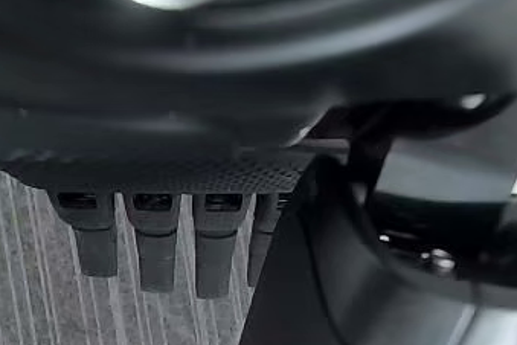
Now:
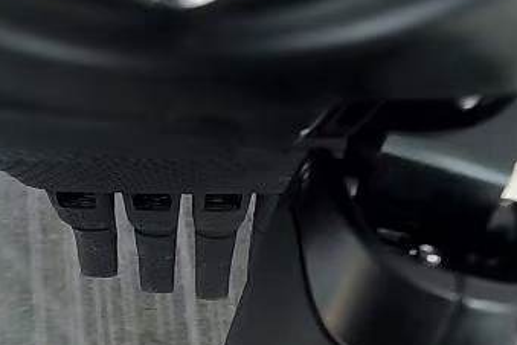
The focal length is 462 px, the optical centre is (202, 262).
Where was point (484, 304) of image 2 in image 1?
moved
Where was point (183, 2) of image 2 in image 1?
moved
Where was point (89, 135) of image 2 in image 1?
on the gripper
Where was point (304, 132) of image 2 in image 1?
on the gripper
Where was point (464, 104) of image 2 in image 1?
on the gripper
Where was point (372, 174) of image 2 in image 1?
on the gripper
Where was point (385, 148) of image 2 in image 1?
on the gripper
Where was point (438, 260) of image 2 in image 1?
on the gripper
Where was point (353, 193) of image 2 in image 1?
on the gripper
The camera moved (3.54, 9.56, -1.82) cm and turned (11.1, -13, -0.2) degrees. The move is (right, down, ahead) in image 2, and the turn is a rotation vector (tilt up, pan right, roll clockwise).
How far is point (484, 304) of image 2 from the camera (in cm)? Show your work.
Match in image 1: it moved, so can't triangulate
Depth by eye ~ 5.4 cm
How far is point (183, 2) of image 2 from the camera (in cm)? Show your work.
Match in image 1: it moved, so can't triangulate
Depth by eye ~ 4.8 cm
